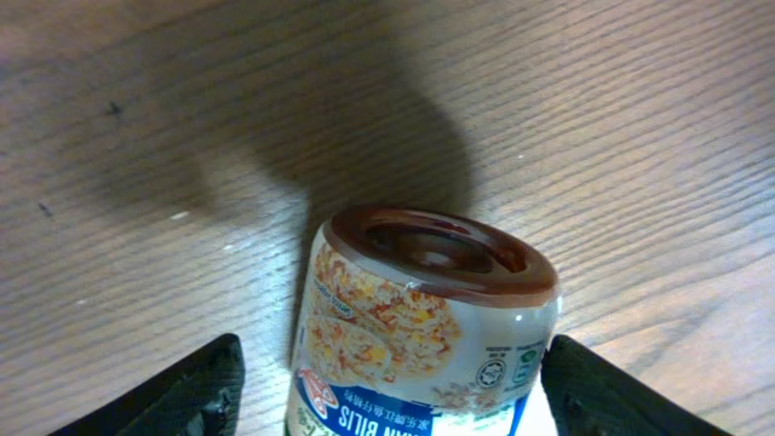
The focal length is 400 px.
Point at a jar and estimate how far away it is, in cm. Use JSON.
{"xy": [429, 314], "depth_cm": 7.8}
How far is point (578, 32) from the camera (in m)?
0.13
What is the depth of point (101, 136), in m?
0.12
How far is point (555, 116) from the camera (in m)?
0.14
